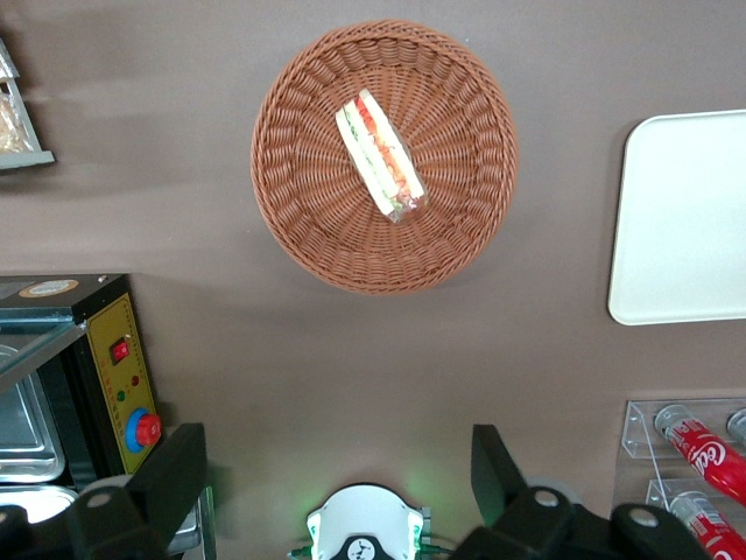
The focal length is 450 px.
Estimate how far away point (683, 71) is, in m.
0.51
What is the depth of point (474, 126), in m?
0.51
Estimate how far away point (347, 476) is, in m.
0.72
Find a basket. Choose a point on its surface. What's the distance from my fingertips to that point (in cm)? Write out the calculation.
Where the fingertips would meet: at (342, 431), depth: about 16.3 cm
Basket: at (304, 223), depth: about 55.4 cm
Forward = object depth - fingertip depth = 55.4 - 16.3 = 39.1 cm
Right of the fingertips: about -7.5 cm
Down from the fingertips: about -12.9 cm
Straight-line distance = sqrt(forward^2 + right^2 + down^2) = sqrt(39.1^2 + (-7.5)^2 + (-12.9)^2) = 41.9 cm
